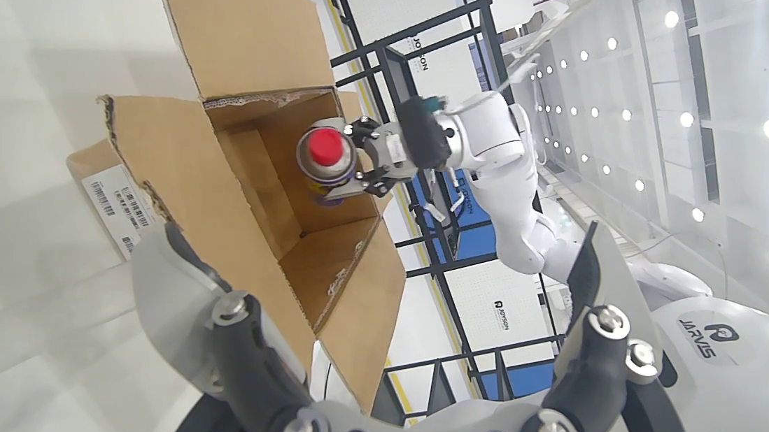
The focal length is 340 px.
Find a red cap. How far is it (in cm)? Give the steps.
Pixel: (324, 142)
Endpoints: (322, 128), (328, 165)
Apparent size = sqrt((328 - 322)^2 + (165 - 128)^2) = 37 px
Actual size: about 4.0 cm
Distance from the camera = focal length * actual size / apparent size = 340 * 4.0 / 37 = 36.8 cm
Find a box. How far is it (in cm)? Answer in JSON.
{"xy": [212, 163], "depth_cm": 23.4}
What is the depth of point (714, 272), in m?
4.382
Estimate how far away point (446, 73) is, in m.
3.040
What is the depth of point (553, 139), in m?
6.323
